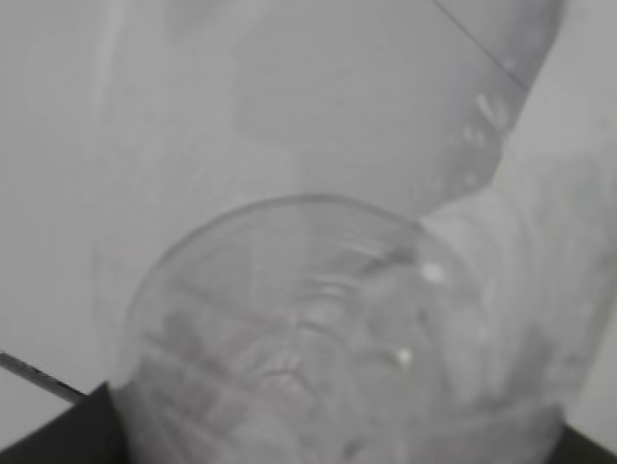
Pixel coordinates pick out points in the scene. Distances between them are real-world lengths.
The segment joining point (15, 1) and point (3, 191) has a length of 10.2cm.
From where the picture was taken, point (3, 191) is about 27.7cm away.
From the viewpoint of this photo, point (2, 82) is 27.4cm away.
The estimated depth of point (24, 337) from the camera is 28.2cm.
